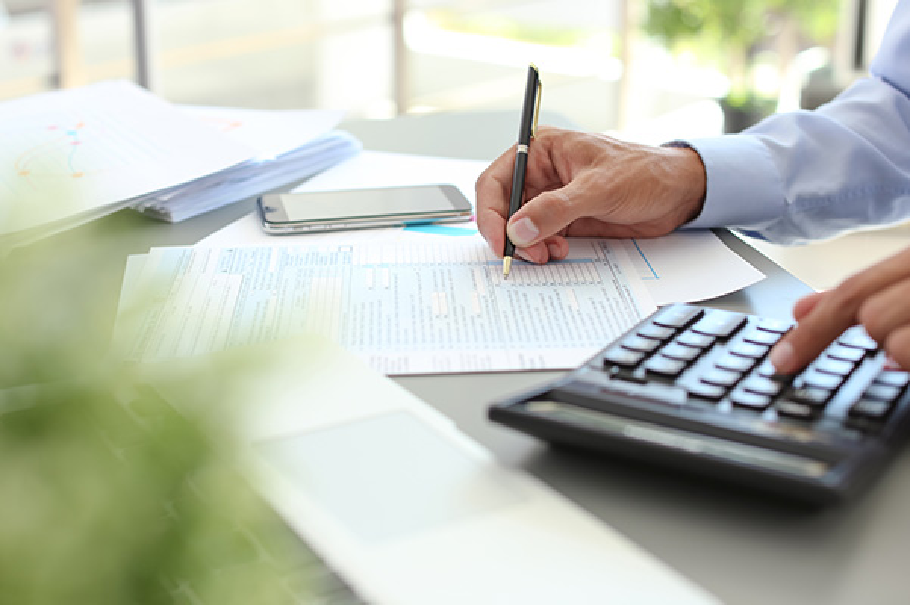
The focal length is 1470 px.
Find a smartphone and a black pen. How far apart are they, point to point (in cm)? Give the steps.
Smartphone: at (362, 209), depth ≈ 92.9 cm
Black pen: at (523, 153), depth ≈ 89.6 cm
Difference across the image ≈ 10.5 cm
Depth difference = 92.9 − 89.6 = 3.3 cm
Straight-line distance = √(difference across the image² + depth difference²) = √(10.5² + 3.3²) = 11.0 cm
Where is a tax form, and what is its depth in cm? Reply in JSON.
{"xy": [383, 304], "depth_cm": 78.1}
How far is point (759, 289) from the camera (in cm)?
80.8
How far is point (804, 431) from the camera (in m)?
0.615
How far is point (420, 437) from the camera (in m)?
0.635
